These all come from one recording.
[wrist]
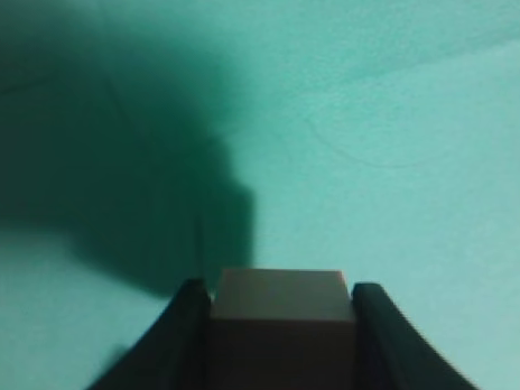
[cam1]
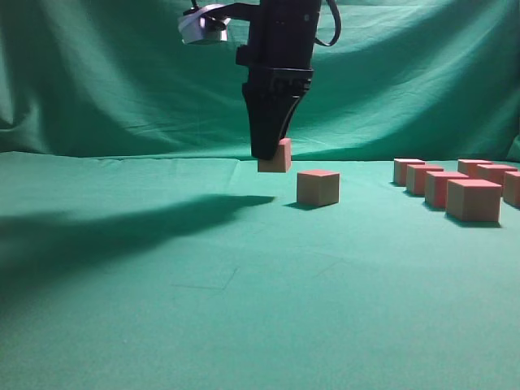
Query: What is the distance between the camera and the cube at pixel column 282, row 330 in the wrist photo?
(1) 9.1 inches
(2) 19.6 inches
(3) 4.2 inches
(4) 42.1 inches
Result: 3
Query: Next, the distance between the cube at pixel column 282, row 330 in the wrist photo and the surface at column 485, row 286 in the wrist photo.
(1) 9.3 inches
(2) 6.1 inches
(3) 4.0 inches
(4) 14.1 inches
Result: 3
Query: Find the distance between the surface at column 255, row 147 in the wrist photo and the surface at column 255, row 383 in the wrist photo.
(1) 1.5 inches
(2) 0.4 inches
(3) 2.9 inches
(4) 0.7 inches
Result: 3
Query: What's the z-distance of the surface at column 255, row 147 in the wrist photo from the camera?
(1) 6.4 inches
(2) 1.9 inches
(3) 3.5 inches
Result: 1
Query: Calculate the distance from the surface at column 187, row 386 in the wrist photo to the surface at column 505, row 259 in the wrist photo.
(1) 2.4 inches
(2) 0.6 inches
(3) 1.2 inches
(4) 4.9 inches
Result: 4
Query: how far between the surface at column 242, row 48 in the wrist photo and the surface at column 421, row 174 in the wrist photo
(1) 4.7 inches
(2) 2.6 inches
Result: 2
